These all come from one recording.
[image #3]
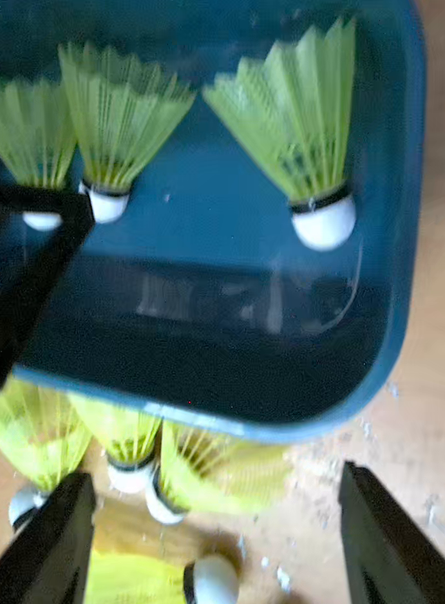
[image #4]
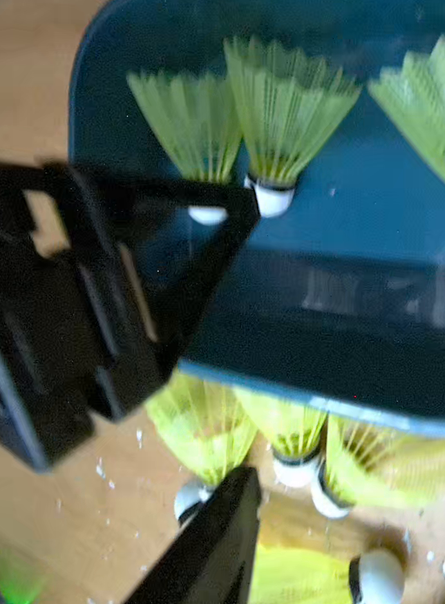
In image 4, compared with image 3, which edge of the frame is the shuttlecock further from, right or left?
left
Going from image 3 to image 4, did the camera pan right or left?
left
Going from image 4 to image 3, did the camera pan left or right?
right
